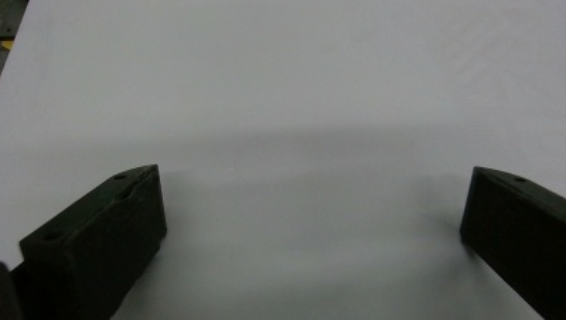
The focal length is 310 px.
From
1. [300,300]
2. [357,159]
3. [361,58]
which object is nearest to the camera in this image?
[300,300]

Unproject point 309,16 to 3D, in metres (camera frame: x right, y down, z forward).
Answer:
(0.013, -0.069, 0.147)

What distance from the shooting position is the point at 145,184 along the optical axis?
0.256 feet

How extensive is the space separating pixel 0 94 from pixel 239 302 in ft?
0.446

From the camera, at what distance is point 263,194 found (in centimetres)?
11.0

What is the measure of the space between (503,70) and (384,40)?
5.2 cm

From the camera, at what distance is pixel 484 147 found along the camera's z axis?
4.54 inches

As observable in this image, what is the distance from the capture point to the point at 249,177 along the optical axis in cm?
11.3

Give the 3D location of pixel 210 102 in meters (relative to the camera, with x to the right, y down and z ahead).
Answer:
(-0.030, -0.024, 0.127)

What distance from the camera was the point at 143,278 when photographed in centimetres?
9.1

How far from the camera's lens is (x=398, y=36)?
0.141 m

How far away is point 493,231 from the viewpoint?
7.3cm

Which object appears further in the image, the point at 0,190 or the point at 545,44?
the point at 545,44

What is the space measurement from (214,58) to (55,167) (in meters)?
0.077

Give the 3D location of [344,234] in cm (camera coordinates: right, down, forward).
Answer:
(2.1, 2.5, 10.3)

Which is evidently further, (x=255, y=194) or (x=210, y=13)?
(x=210, y=13)

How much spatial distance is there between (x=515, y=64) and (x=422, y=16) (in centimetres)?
4.6

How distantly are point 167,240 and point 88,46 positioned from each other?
10.3 centimetres

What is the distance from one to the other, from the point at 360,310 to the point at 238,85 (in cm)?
9.6

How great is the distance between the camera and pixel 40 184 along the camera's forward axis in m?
0.112

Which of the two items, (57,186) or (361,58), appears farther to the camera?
(361,58)

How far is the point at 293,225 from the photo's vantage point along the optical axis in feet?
0.344

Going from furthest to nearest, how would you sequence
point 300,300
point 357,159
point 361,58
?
1. point 361,58
2. point 357,159
3. point 300,300
